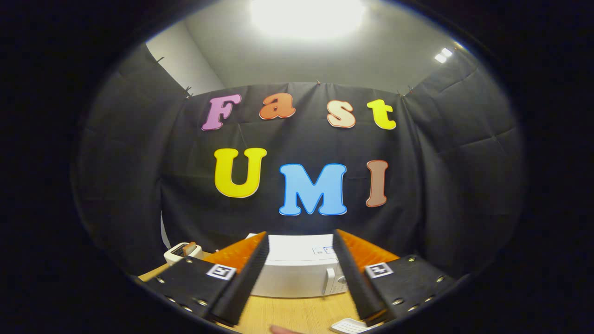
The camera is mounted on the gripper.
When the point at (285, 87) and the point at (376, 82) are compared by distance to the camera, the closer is the point at (285, 87).
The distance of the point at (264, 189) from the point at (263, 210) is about 5 in.
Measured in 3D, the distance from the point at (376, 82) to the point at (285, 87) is 70 in.
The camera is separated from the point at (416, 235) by 28 in.
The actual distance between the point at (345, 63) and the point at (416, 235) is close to 92 in.
